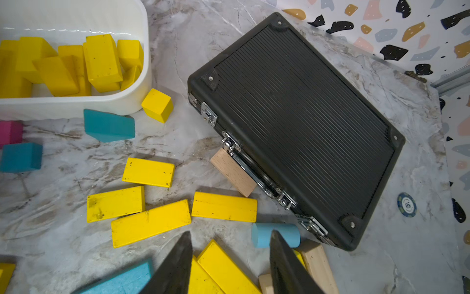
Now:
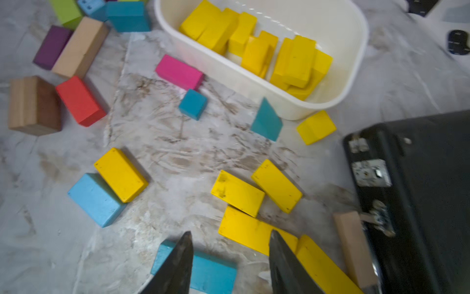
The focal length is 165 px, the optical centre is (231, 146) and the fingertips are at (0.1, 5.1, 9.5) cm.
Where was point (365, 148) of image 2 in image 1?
[195, 99]
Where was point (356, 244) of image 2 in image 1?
[231, 170]
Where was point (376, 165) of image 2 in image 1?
[204, 108]
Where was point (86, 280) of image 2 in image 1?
out of view
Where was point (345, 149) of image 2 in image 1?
[193, 106]
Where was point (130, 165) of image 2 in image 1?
out of view
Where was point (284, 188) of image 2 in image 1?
[156, 169]
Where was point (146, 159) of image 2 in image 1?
out of view
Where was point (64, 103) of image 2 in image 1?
out of view
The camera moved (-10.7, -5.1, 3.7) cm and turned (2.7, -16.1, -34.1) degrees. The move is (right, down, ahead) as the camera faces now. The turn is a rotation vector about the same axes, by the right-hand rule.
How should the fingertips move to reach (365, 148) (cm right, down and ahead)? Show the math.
In image 1: (195, 99)
Lens distortion: small
Without the rotation = (195, 99) rotated by (-2.7, 16.1, 34.1) degrees = (269, 108)
Disparity in x = 269 - 365 = -96 px
Pixels from centre = 269 - 231 = 38 px
Depth = (focal length × move right - pixels from centre × move ahead) / disparity = (165 × (-10.7) - 38 × 3.7) / (-96) = (-1765.5 - 140.6) / (-96) = -1906.1 / (-96) = 19.9 cm
Right of the camera ≈ 16.3 cm
Down from the camera ≈ 0.3 cm
From the fingertips = (right, down, depth) - fingertips = (16.3, 0.3, 19.9) - (0.1, 5.1, 9.5) = (16.2, -4.8, 10.4) cm
Is that point where the fingertips would close? no
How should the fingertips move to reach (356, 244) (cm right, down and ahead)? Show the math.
In image 1: (231, 170)
Lens distortion: small
Without the rotation = (231, 170) rotated by (-2.7, 16.1, 34.1) degrees = (259, 188)
Disparity in x = 259 - 356 = -97 px
Pixels from centre = 259 - 231 = 28 px
Depth = (focal length × move right - pixels from centre × move ahead) / disparity = (165 × (-10.7) - 28 × 3.7) / (-97) = (-1765.5 - 103.6) / (-97) = -1869.1 / (-97) = 19.3 cm
Right of the camera ≈ 14.7 cm
Down from the camera ≈ 10.7 cm
From the fingertips = (right, down, depth) - fingertips = (14.7, 10.7, 19.3) - (0.1, 5.1, 9.5) = (14.6, 5.6, 9.8) cm
Is that point where the fingertips would close? no
